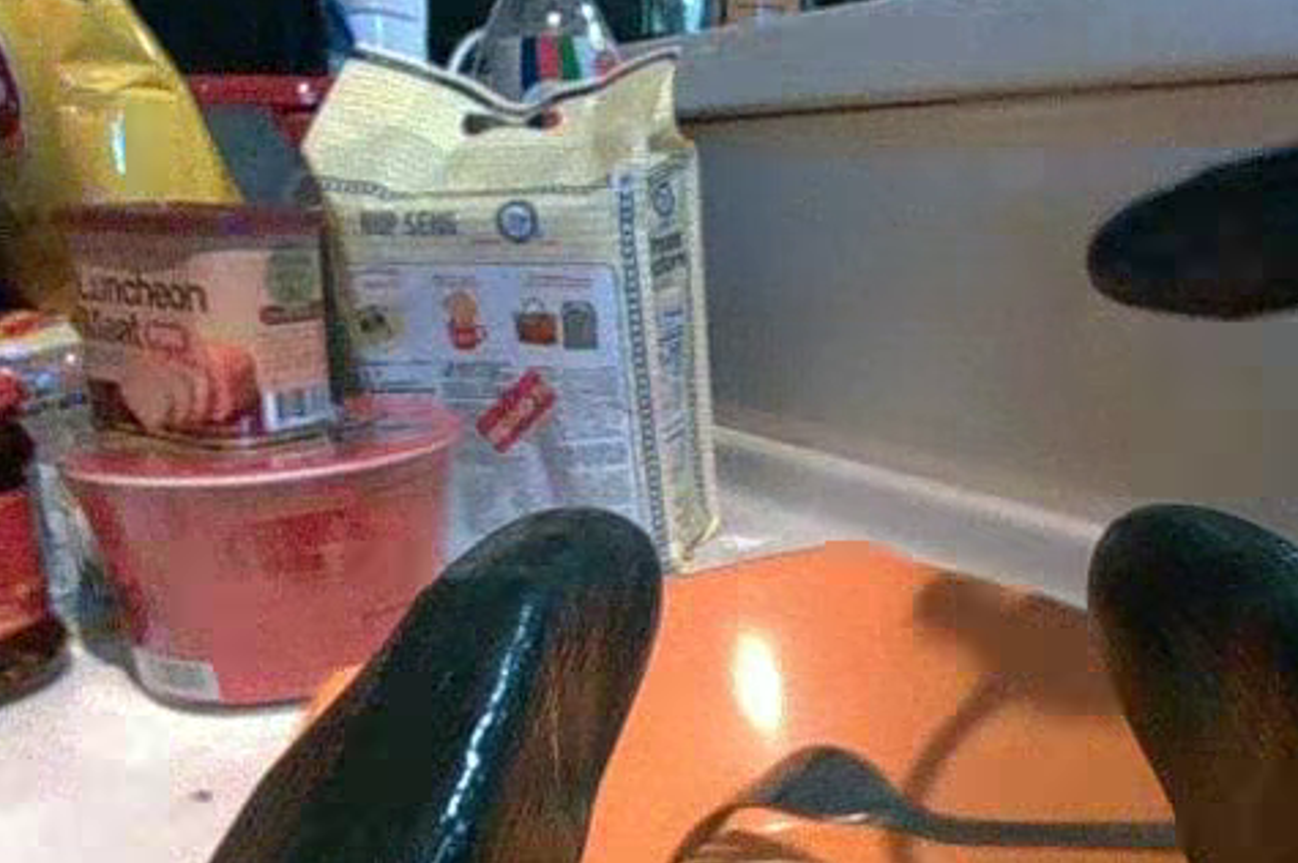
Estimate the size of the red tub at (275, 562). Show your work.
Real size ≈ 6.7 cm
Endpoints: (260, 444), (294, 701)
Size in the image = √((294 - 260)² + (701 - 444)²) = 259 px
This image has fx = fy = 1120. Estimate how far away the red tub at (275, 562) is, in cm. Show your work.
Distance = focal length × real size / size in the image = 1120 × 6.7 / 259 = 29.0 cm
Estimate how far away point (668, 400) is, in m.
0.344
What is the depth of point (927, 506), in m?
0.382
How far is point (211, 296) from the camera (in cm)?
28.0
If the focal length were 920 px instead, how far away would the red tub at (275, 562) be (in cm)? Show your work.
Distance = focal length × real size / size in the image = 920 × 6.7 / 259 = 23.8 cm
